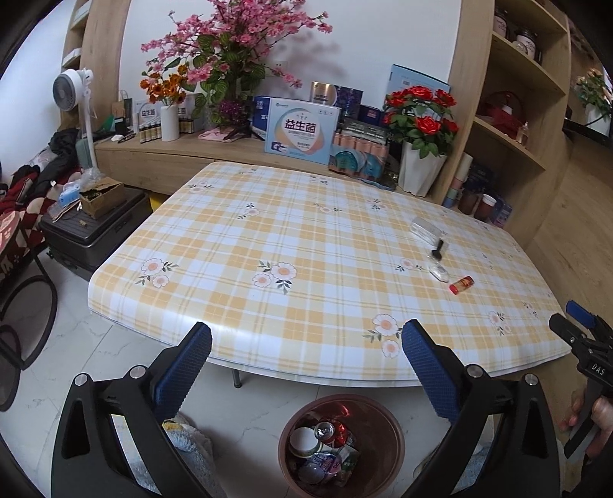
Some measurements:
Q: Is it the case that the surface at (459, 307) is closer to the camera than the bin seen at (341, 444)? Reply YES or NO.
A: YES.
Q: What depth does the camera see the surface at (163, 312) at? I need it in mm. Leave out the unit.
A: 268
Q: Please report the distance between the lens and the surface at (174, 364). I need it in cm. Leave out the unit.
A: 7.2
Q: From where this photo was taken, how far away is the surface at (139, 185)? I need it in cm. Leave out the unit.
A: 104.2
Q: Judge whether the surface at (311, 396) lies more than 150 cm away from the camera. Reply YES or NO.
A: NO.
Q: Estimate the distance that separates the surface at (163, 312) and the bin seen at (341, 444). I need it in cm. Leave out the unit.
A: 53.7
